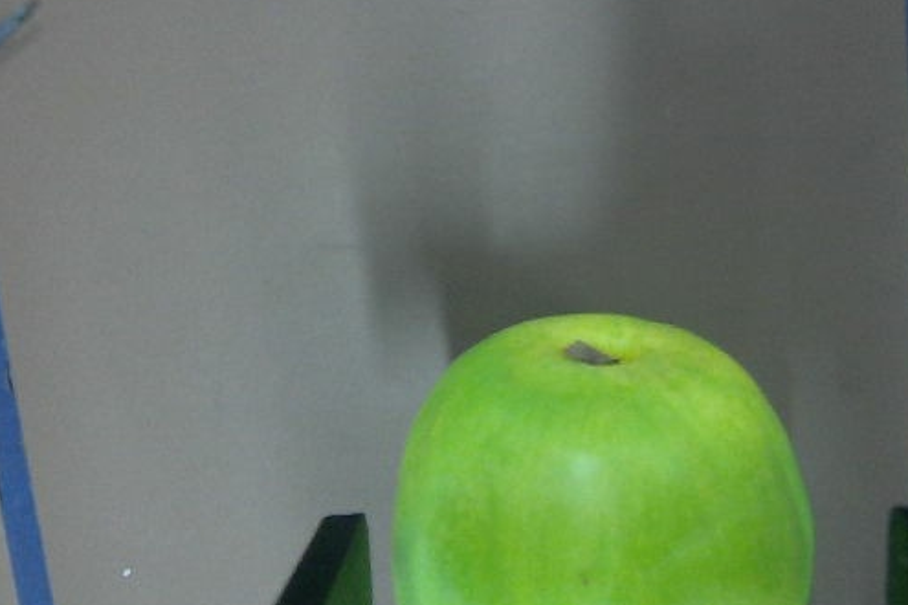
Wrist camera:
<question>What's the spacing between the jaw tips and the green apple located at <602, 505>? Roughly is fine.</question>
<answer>The green apple located at <602, 505> is 2 centimetres away.</answer>
